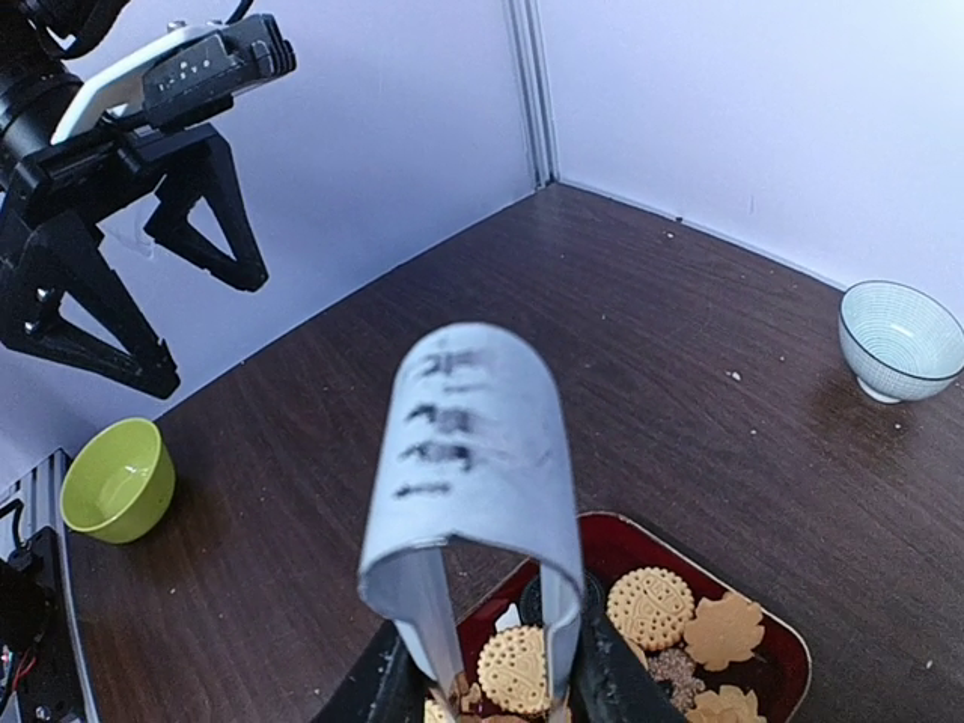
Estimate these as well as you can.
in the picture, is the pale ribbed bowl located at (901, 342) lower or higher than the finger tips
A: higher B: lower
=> A
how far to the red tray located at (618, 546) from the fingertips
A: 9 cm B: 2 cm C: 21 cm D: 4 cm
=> C
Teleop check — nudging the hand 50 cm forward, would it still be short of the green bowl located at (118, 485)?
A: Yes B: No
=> B
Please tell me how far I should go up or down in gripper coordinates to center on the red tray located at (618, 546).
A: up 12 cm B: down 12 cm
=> B
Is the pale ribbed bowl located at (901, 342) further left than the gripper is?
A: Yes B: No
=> B
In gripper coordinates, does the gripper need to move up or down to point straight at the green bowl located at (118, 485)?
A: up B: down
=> B
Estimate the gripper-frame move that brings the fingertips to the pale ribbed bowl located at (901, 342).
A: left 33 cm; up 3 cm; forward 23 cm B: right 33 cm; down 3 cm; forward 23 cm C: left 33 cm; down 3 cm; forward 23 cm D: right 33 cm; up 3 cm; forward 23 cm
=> B
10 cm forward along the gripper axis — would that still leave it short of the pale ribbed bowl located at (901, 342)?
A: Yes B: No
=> A
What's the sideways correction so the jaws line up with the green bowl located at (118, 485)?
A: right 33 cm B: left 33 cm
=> B
